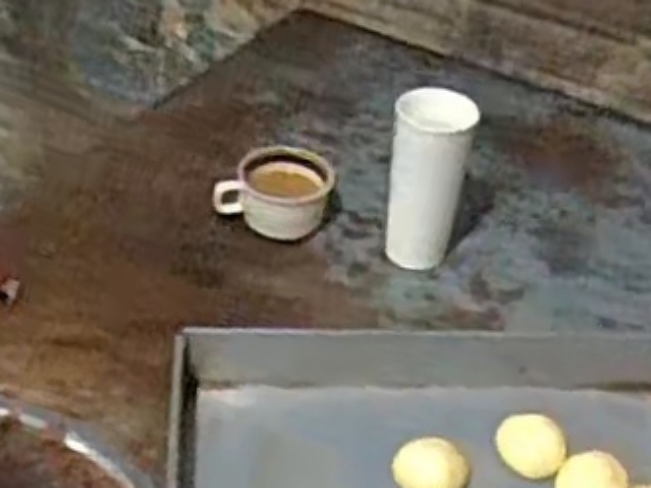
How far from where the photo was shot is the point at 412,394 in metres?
0.996

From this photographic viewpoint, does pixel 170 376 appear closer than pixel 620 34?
Yes

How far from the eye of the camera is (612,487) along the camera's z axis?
91.4 cm

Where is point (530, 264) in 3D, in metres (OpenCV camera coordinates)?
(0.200, 0.020, 1.180)

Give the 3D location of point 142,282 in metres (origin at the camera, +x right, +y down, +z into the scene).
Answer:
(-0.168, 0.035, 1.069)

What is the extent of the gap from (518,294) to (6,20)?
1167 millimetres

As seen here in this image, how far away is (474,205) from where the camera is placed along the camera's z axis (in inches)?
47.95

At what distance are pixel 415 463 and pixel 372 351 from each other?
10.6 centimetres

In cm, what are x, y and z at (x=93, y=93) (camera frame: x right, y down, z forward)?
(-40.1, -26.0, 200.3)

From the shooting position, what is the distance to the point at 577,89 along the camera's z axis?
4.759 feet

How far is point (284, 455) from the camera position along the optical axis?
0.948 metres

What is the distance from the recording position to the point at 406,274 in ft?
3.758

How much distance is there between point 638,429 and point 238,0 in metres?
0.945

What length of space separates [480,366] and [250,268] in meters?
0.245

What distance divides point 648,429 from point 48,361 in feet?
1.653

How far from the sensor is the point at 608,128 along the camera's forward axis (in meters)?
1.392

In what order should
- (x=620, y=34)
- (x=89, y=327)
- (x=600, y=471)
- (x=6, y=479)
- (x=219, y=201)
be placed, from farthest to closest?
(x=620, y=34) → (x=219, y=201) → (x=89, y=327) → (x=600, y=471) → (x=6, y=479)

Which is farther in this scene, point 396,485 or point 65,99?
point 65,99

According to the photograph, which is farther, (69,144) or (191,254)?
(69,144)

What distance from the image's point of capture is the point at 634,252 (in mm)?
1213

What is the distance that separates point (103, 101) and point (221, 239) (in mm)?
930

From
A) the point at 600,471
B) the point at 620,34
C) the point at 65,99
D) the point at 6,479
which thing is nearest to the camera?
the point at 6,479

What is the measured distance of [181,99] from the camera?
136.1 centimetres
